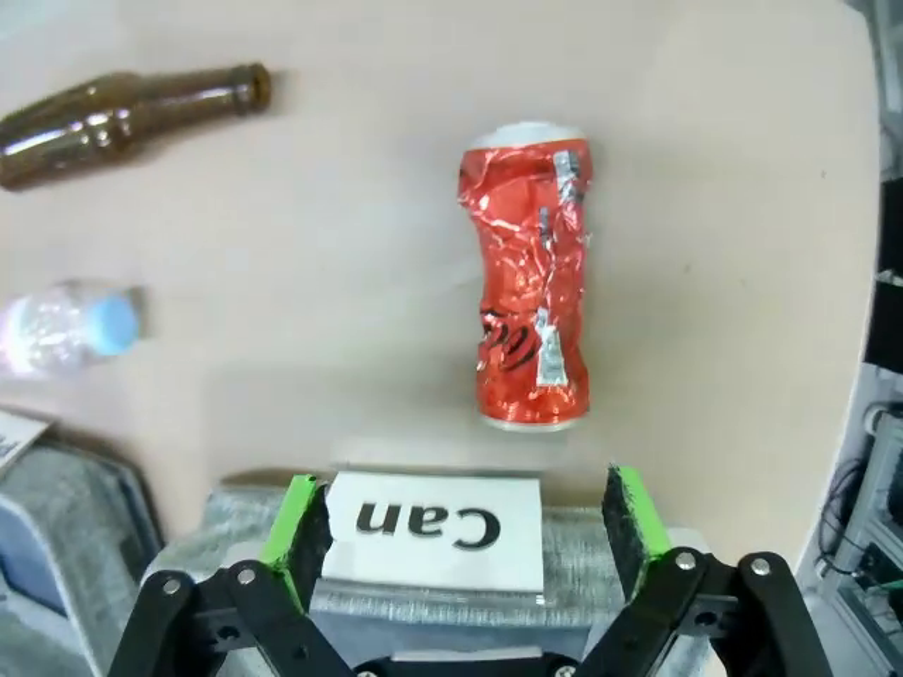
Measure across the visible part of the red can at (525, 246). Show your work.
True size ≈ 12.6 cm
Edges: (525, 123), (525, 429)
Size in pixels = 429 − 123 = 306 px
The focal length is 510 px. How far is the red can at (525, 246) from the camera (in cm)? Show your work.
Depth = focal length × true size / size in pixels = 510 × 12.6 / 306 = 21.0 cm
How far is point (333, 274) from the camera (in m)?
0.254
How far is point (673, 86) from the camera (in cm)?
21.9
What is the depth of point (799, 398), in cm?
24.8
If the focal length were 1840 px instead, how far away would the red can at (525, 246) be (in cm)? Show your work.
Depth = focal length × true size / size in pixels = 1840 × 12.6 / 306 = 75.8 cm
